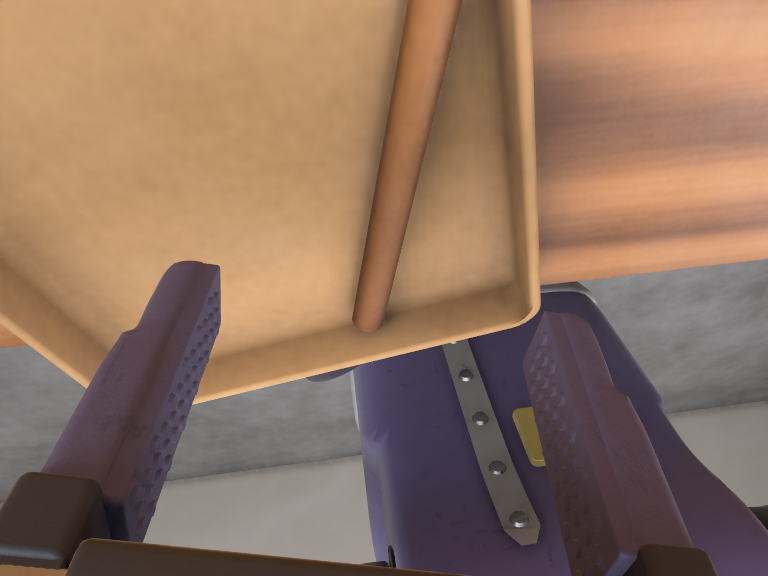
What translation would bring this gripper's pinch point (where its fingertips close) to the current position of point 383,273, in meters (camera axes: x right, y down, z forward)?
(0.001, -0.011, 0.062)

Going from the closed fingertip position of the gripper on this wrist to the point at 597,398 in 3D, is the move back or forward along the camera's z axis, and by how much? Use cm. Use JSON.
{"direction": "back", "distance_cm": 2.3}

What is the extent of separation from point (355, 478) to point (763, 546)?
2.04m

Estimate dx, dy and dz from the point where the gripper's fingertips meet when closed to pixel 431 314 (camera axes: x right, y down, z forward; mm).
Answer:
(18, 4, 89)

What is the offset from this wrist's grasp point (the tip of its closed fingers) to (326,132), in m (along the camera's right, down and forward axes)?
(-0.015, -0.049, 0.032)

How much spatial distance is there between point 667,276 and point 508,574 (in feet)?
5.10

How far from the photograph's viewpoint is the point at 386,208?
17.1cm

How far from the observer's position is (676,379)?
212.7cm

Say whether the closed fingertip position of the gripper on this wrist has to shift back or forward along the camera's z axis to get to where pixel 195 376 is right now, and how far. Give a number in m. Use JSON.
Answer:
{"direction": "back", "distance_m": 0.021}

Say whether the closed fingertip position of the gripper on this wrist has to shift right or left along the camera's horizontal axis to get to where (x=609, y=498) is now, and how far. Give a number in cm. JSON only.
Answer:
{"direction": "right", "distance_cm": 3.6}

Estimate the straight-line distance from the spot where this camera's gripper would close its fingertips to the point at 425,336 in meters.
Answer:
0.09

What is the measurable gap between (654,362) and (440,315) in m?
2.01

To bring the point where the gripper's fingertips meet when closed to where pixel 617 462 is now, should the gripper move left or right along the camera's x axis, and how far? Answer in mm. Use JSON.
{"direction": "right", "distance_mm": 39}

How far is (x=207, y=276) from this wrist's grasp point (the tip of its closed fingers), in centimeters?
3.8

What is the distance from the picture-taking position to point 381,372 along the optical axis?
389 millimetres

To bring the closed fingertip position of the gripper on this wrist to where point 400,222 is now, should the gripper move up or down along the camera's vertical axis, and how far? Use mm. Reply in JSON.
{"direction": "up", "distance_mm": 26}

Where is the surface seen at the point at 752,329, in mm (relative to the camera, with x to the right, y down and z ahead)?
(1196, 135, 1919)

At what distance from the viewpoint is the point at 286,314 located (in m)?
0.22

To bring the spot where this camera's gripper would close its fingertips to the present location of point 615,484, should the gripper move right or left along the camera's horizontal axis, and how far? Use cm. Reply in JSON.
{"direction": "right", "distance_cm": 3.8}

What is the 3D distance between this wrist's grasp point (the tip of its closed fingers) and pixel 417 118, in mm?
53
